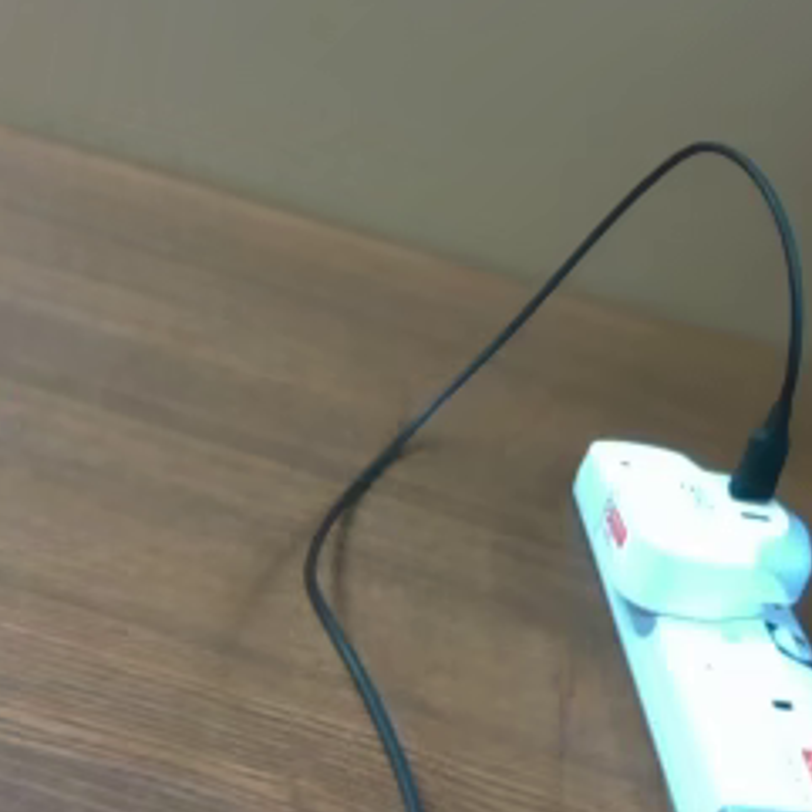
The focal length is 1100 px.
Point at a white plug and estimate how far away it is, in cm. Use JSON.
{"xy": [709, 550], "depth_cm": 36.2}
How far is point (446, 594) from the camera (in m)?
0.387
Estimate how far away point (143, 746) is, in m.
0.298
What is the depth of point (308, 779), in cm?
30.3
